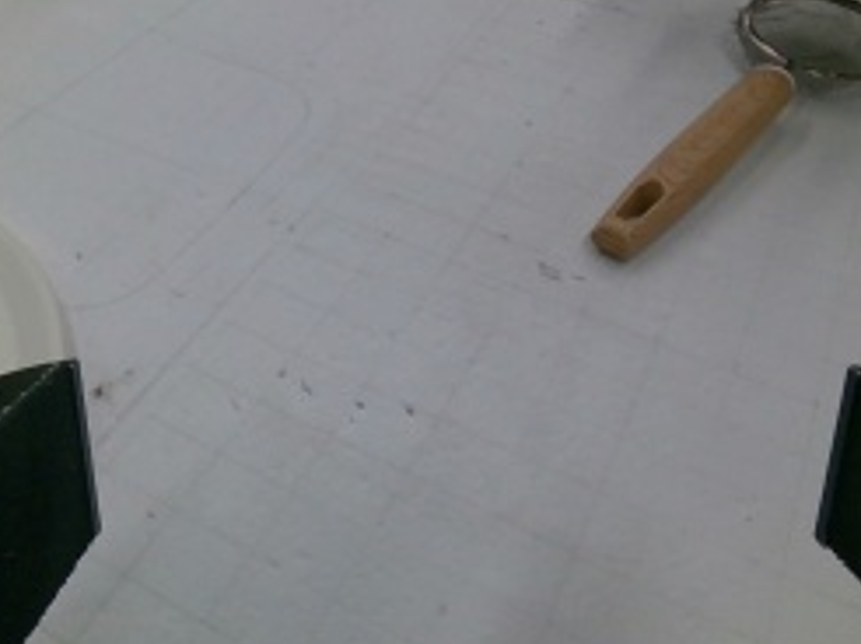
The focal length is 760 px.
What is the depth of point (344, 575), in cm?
18.7
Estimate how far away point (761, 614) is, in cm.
18.5
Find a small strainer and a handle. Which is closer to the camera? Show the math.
Small strainer: pixel (820, 40), depth ≈ 36.3 cm
Handle: pixel (694, 162), depth ≈ 27.3 cm
Depths: 27.3 < 36.3
Closer: handle
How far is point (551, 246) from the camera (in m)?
0.27
